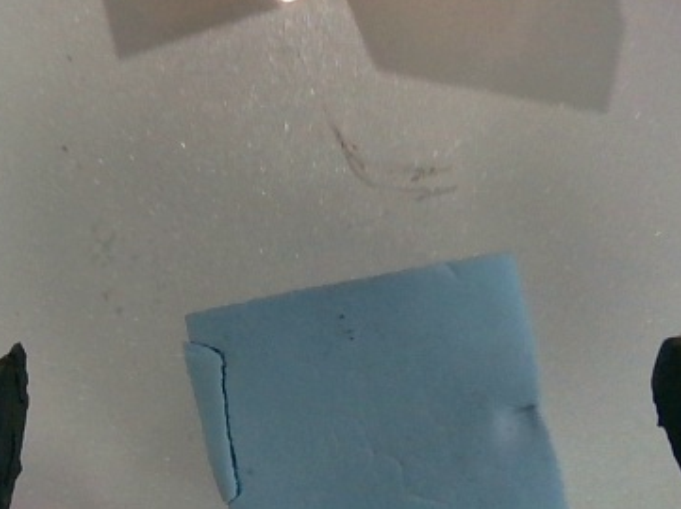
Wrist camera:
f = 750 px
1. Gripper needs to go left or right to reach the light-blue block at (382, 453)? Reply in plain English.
right
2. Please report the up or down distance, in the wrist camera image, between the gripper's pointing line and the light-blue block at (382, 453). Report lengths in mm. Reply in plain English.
About 27 millimeters down.
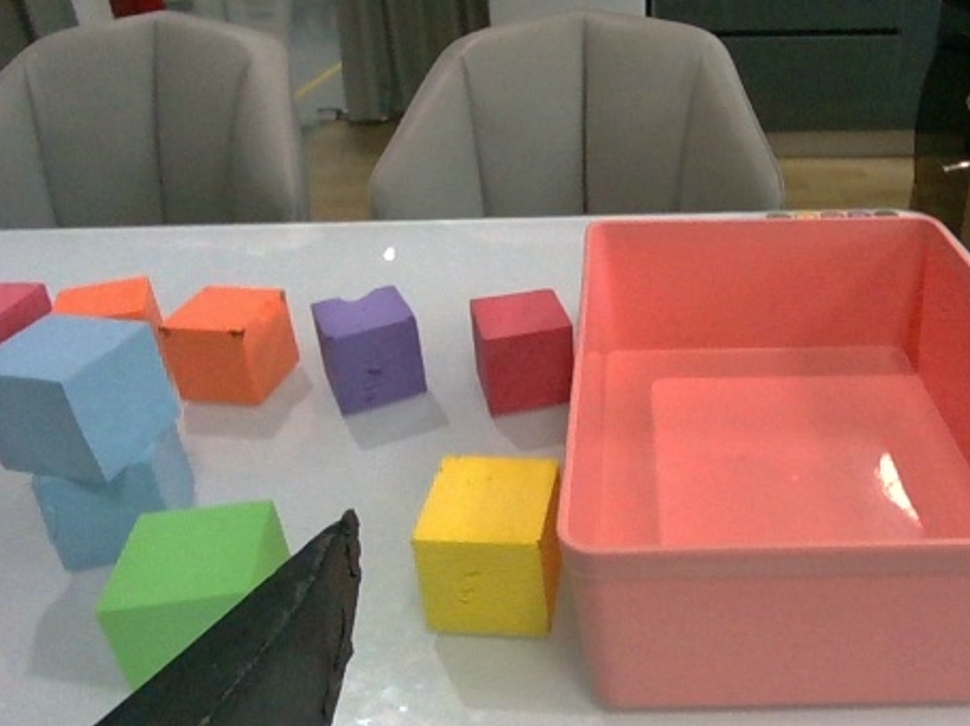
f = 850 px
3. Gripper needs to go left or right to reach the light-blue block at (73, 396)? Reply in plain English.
left
